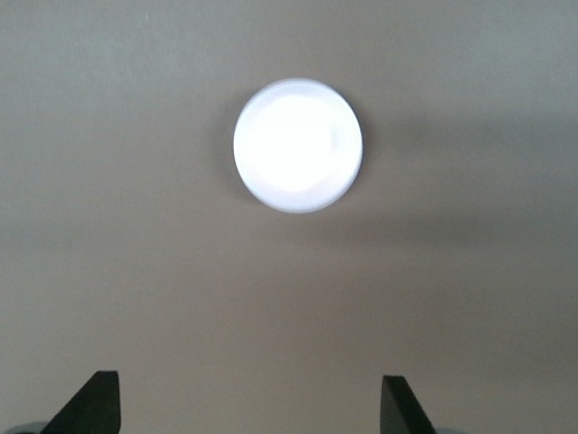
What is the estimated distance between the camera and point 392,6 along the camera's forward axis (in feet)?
1.384

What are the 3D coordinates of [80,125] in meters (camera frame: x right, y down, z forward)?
(-0.212, -0.093, 0.449)

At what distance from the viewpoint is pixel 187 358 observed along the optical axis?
519mm

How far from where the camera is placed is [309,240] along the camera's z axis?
482 mm

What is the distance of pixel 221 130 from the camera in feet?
1.484

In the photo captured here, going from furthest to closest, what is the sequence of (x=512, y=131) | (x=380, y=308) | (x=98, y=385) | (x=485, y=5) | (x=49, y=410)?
(x=49, y=410)
(x=380, y=308)
(x=512, y=131)
(x=485, y=5)
(x=98, y=385)

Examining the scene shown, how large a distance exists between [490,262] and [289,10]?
1.094ft

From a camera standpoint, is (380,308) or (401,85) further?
(380,308)

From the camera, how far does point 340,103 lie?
1.383 ft

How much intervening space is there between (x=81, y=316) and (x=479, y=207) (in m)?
0.460

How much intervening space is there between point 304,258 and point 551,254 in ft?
0.878

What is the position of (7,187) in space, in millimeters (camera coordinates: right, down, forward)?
(-301, -31, 466)

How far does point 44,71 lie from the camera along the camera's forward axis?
1.430 feet

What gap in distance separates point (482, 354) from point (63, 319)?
19.31 inches

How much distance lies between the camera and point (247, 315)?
50.5 centimetres

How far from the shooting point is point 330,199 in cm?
44.3

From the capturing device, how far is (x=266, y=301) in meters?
0.500

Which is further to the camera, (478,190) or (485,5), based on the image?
(478,190)

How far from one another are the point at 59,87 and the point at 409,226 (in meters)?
0.386

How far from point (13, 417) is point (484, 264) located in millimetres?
602

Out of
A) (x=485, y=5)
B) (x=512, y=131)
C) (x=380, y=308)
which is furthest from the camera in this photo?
(x=380, y=308)

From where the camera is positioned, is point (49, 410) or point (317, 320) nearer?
point (317, 320)

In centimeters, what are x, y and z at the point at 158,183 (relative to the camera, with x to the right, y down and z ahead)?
(-13.7, -3.5, 46.5)
